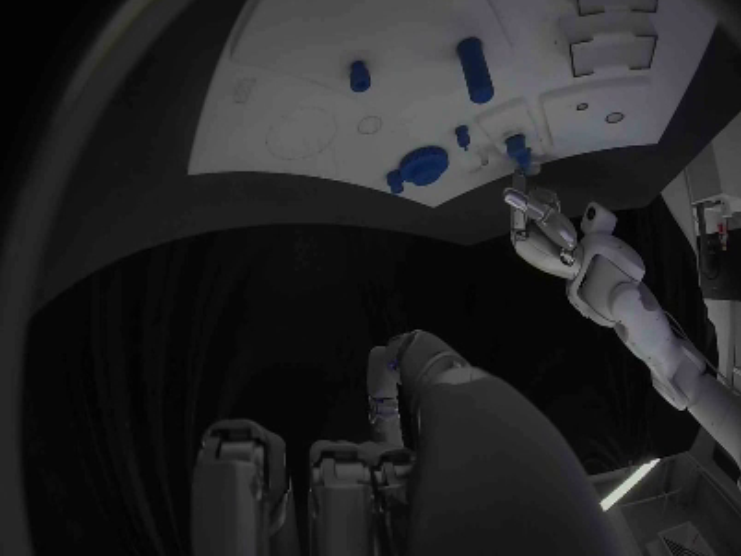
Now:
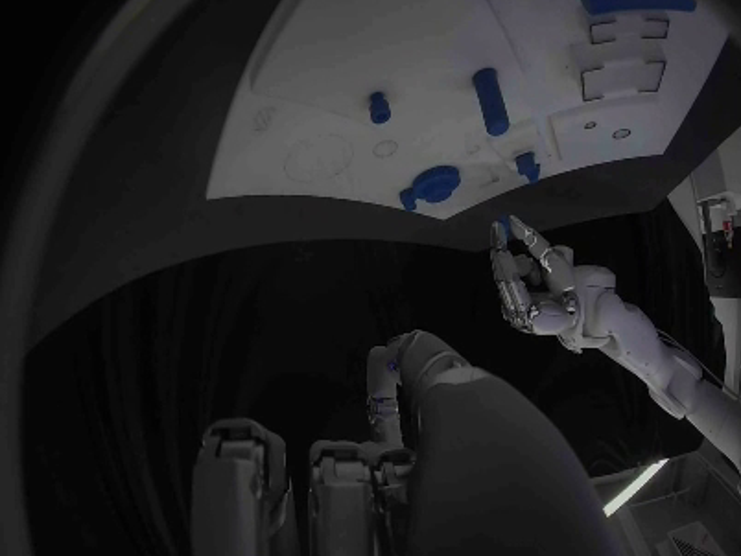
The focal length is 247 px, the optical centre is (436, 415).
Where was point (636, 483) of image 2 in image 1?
[628, 482]
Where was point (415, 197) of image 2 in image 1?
[402, 180]
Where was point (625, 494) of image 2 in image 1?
[616, 493]
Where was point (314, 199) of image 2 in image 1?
[298, 179]
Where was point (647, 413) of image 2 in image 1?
[640, 413]
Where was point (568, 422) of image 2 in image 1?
[560, 420]
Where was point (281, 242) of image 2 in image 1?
[265, 224]
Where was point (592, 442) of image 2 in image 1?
[584, 441]
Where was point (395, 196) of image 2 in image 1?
[381, 178]
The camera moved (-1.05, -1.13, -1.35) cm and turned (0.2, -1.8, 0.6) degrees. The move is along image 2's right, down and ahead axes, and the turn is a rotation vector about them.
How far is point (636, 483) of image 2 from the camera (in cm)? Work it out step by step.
In image 1: (628, 482)
Lens distortion: too large to triangulate
Estimated depth ≈ 167.7 cm
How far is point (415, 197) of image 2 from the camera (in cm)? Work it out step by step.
In image 1: (402, 180)
Lens distortion: too large to triangulate
Estimated depth ≈ 26.9 cm
